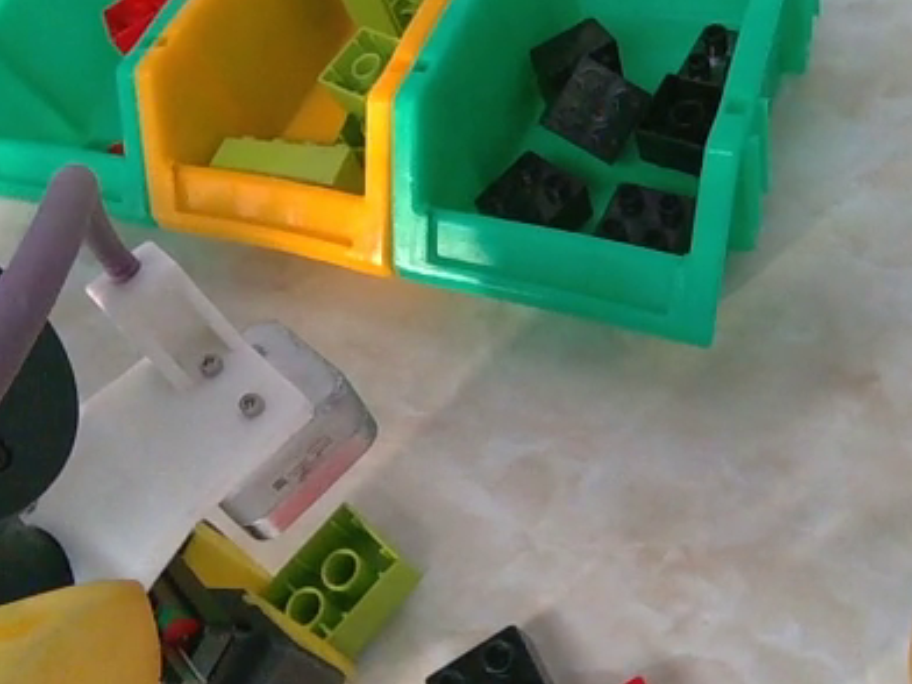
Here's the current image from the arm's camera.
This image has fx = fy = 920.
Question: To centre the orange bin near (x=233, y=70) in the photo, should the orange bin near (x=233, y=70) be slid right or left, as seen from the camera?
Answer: right

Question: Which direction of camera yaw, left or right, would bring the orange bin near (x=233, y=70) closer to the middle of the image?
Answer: left

